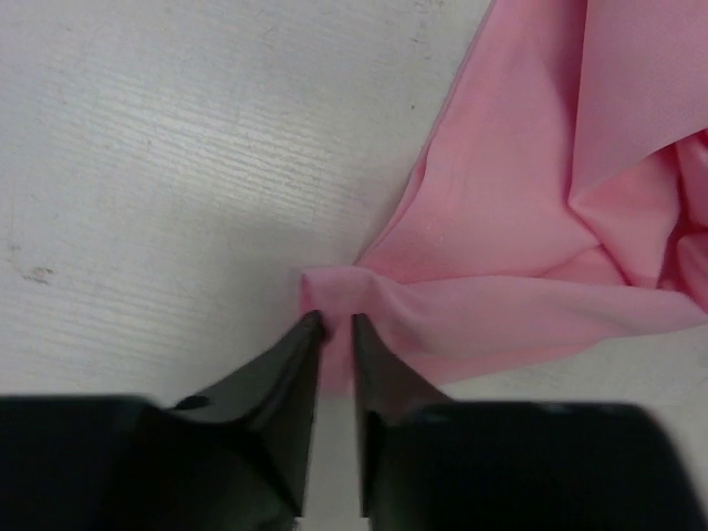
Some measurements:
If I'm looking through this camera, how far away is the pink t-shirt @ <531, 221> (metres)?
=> 0.184m
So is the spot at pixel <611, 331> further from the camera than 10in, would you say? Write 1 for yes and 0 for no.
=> 0
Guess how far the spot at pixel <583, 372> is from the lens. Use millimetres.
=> 215mm
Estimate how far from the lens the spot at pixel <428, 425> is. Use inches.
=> 1.3in
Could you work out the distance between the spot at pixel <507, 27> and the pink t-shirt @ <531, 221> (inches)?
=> 3.3in
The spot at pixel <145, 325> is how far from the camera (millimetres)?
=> 167mm
